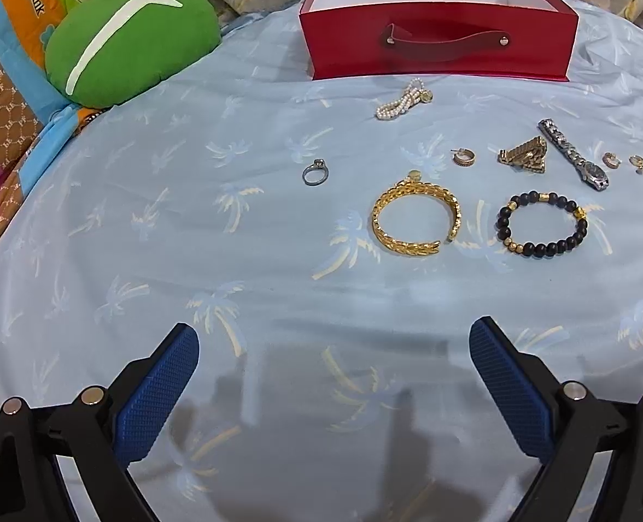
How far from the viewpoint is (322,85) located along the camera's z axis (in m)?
0.344

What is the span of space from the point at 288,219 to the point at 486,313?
0.145 m

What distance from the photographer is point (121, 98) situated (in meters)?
0.473

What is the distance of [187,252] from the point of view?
0.772ft

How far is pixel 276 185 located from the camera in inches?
10.18

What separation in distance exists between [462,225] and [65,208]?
412 millimetres

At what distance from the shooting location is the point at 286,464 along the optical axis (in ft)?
0.474

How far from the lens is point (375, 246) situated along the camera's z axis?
208mm

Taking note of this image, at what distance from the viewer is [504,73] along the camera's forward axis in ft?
0.998

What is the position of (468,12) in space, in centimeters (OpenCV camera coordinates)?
(15.3, -25.2, 25.3)

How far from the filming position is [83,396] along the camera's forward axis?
0.068m

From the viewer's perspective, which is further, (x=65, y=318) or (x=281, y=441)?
(x=65, y=318)

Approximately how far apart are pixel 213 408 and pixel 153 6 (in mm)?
666

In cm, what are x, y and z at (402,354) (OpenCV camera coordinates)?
(4.1, 4.9, 16.6)

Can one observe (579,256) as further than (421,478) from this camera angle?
Yes

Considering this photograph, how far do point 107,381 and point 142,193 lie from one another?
0.187m

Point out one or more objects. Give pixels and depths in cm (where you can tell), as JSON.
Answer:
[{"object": "green round cushion", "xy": [135, 40], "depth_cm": 43.6}, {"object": "pearl bracelet", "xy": [403, 101]}, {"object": "light blue palm-print sheet", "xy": [222, 253], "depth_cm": 22.8}, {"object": "silver watch", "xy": [575, 154], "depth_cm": 21.3}, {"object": "black bead bracelet", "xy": [542, 224]}, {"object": "gold cuff bangle", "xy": [415, 220]}]

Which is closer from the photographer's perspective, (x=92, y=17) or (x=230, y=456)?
(x=230, y=456)
